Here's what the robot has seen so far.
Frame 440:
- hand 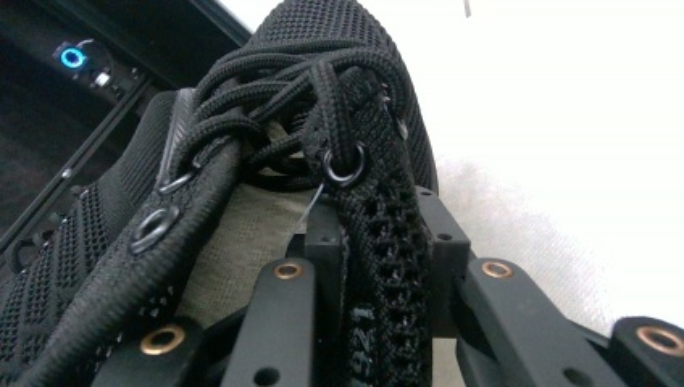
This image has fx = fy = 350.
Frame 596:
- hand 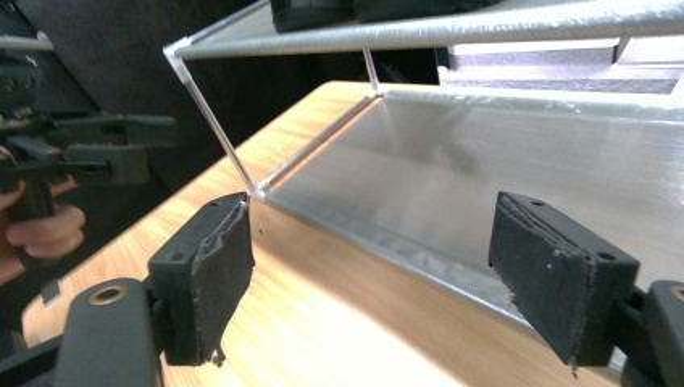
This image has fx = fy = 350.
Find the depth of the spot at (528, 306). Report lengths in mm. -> 83
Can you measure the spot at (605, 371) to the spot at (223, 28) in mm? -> 416
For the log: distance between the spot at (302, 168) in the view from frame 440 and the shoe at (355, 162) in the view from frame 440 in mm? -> 23
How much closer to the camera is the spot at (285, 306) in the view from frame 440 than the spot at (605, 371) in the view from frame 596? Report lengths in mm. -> 135
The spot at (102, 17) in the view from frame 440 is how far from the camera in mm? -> 1281
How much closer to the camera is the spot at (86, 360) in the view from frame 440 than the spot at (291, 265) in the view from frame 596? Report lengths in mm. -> 286
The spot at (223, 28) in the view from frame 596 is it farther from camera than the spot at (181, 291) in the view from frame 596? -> yes
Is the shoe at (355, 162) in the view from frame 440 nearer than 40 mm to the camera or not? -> no
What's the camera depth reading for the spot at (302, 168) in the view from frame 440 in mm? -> 99
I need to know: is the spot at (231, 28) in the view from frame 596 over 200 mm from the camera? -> yes
